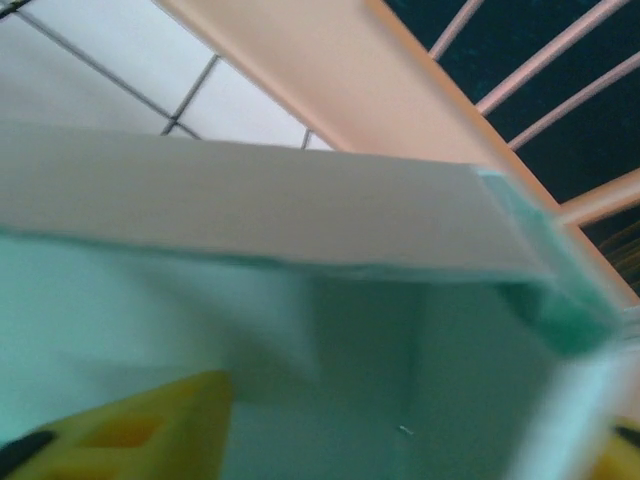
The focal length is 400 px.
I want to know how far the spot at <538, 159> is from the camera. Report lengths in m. 0.401 m
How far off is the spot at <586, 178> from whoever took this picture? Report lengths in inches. 16.1 in
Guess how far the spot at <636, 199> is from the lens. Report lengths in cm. 42.0 cm
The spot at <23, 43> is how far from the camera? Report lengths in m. 0.215 m
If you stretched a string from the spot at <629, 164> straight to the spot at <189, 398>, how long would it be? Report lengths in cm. 47.2 cm
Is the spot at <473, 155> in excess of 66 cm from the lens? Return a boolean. false
